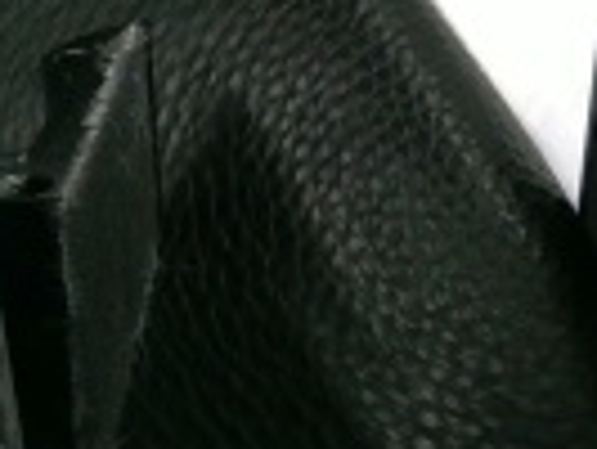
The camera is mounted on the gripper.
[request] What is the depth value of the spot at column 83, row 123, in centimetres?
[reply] 8.8 centimetres
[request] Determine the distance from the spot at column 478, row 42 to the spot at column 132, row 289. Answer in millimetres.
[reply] 54 millimetres
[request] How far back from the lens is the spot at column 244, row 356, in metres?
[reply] 0.107 metres
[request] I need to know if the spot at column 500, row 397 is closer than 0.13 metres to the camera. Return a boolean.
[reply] true
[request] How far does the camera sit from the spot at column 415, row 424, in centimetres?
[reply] 10.3 centimetres
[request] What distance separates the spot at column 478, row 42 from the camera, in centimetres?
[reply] 12.1 centimetres
